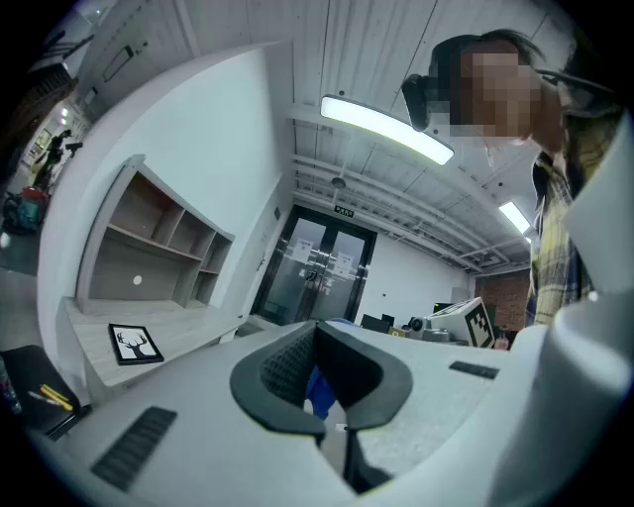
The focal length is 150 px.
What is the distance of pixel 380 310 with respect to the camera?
8.639 feet

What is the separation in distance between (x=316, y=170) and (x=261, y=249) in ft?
4.706

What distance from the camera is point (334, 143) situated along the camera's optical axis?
5.352 feet

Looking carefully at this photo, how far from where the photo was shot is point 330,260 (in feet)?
9.496

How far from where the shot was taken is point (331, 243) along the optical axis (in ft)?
9.750

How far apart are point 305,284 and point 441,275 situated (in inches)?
123.03

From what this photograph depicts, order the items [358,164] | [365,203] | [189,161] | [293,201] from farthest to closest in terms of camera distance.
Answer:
[293,201], [365,203], [358,164], [189,161]

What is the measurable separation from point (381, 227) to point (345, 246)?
2.655ft

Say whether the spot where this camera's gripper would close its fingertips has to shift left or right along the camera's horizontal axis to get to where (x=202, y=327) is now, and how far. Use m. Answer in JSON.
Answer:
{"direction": "left", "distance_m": 0.611}

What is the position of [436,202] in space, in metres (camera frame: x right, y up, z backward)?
(1.858, 0.777, -1.836)

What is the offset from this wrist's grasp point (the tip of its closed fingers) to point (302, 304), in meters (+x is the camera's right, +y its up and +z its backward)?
(-0.215, -0.890, -2.569)

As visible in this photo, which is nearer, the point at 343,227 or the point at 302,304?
the point at 302,304

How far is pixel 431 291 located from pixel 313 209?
10.342 feet

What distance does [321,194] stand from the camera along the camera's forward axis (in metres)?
2.702

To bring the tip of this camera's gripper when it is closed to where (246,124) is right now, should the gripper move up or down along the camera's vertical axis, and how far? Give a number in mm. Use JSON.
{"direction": "up", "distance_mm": 999}

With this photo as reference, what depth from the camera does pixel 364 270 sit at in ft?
9.407

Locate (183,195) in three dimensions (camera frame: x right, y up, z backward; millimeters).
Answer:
(-715, 320, -640)

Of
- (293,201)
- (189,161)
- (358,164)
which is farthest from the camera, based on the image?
(293,201)

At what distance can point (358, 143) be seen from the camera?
4.974ft

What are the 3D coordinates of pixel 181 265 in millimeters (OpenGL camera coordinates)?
(-848, -79, -778)

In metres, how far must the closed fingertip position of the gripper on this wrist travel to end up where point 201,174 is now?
1.037

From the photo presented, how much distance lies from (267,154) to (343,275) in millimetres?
2336

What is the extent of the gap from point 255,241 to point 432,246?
3.308 meters

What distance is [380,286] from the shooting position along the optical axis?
273.6 centimetres

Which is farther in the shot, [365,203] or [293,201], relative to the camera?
[293,201]

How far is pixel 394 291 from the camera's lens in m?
2.726

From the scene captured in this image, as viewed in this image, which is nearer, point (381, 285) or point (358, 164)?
point (358, 164)
